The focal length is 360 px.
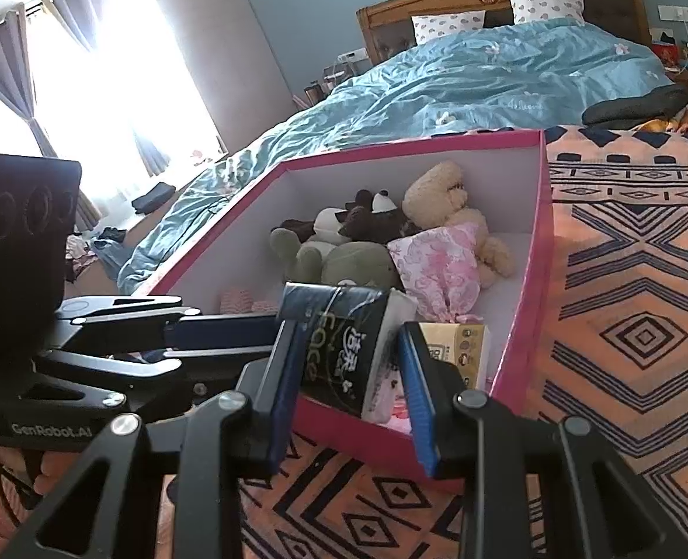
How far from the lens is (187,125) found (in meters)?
2.236

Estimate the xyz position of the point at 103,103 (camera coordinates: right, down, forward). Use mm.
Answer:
(-1617, -1116, 1777)

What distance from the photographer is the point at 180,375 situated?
112 millimetres

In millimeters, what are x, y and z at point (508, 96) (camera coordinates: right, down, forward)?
(437, -471, 783)

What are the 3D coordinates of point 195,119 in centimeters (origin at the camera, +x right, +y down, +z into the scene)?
(-108.2, -113.3, 225.7)

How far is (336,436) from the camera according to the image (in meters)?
0.181

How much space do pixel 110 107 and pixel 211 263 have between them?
7.693ft

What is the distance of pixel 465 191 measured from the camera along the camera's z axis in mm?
282

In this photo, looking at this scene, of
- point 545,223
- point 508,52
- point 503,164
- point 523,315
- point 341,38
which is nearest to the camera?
point 523,315

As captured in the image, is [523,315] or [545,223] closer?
[523,315]

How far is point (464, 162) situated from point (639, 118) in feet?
1.704

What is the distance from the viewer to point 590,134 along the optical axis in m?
0.367

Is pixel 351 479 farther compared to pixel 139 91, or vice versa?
pixel 139 91

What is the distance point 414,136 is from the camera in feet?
2.716

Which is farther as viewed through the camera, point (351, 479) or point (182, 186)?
point (182, 186)

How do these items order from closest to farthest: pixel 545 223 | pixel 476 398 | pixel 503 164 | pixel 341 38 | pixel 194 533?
pixel 194 533
pixel 476 398
pixel 545 223
pixel 503 164
pixel 341 38

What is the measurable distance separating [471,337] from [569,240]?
15.1cm

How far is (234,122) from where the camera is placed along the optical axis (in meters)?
2.397

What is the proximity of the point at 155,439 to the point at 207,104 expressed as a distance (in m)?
2.686

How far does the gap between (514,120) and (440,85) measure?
0.320 metres

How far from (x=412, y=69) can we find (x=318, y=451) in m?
1.610

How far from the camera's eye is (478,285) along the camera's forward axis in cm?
24.9

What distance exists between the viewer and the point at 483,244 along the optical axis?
27.1cm
